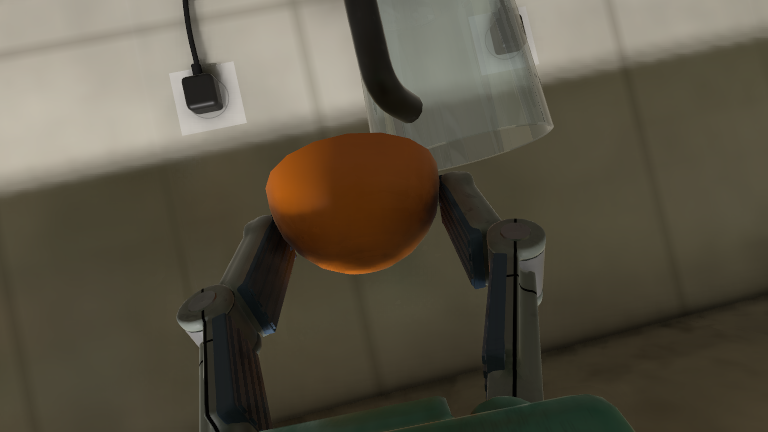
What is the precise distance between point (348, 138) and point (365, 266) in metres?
0.04

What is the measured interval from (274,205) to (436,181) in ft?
0.19

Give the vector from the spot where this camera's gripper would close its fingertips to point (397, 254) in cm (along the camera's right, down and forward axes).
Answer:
(1.3, 0.8, -1.1)

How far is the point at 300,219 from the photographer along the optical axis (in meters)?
0.10

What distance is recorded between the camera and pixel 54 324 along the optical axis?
0.38m

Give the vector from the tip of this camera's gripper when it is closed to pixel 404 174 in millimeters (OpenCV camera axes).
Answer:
(15, -19, -23)

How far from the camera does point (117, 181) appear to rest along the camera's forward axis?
38.8 cm

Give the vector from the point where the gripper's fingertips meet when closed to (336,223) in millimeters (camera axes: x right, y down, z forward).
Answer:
(-7, -3, -26)

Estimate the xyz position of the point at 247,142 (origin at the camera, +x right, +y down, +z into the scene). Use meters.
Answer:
(-0.167, -0.090, 0.399)

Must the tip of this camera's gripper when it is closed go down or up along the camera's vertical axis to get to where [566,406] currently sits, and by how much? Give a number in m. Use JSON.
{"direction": "down", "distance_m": 0.017}

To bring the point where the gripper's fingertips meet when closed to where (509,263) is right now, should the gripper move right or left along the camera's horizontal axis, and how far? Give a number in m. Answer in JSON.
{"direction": "right", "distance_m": 0.039}

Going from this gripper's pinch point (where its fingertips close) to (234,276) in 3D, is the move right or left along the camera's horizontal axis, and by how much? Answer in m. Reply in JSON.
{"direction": "left", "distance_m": 0.037}

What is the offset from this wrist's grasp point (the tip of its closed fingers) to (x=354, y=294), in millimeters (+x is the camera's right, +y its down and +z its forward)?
(-28, 91, 273)

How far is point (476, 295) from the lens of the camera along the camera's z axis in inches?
16.07

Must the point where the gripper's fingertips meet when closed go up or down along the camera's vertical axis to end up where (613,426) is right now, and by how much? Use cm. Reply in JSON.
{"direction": "down", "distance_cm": 1.8}

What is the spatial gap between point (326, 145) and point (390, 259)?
4.6 centimetres

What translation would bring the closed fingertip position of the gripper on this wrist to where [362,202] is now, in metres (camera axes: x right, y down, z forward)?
(0.002, -0.010, -0.028)

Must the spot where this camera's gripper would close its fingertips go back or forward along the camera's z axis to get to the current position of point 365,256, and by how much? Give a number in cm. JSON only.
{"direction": "back", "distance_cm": 1.7}

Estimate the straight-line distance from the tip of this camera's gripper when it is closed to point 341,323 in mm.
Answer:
302

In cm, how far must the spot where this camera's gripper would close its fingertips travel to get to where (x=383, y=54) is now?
10.1
